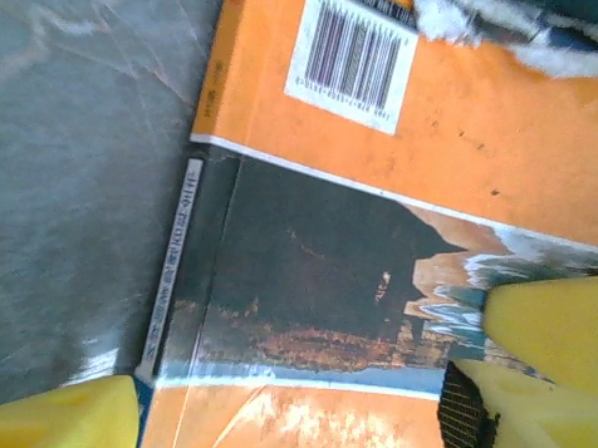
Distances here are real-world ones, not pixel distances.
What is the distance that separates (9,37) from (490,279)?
133 millimetres

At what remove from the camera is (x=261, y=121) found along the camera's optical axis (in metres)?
0.106

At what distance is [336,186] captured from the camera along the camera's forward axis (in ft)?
0.384

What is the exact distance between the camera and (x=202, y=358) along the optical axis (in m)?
0.108

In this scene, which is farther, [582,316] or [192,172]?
[582,316]

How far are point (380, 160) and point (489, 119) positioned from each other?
0.035 m

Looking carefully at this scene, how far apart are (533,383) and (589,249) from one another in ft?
0.308

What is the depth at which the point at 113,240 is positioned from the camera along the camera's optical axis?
10.3 centimetres

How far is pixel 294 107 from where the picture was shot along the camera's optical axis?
109 millimetres

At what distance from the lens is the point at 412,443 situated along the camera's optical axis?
0.140 m

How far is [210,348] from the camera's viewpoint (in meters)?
0.108

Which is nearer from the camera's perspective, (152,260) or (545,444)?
(545,444)

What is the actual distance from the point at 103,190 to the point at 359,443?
3.55 inches

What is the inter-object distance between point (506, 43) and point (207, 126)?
0.276ft

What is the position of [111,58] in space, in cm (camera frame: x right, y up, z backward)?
(-3.8, 3.3, -9.7)

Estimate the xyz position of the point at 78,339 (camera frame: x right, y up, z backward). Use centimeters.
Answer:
(-4.6, -2.4, -10.2)

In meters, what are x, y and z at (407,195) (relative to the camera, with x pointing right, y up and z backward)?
(0.028, 0.008, -0.128)

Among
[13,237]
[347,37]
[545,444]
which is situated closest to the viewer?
[545,444]

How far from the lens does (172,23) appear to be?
10.4 cm

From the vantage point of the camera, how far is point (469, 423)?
8.0 centimetres

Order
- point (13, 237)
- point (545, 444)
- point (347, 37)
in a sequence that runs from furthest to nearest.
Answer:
point (347, 37) → point (13, 237) → point (545, 444)

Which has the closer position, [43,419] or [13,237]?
[43,419]
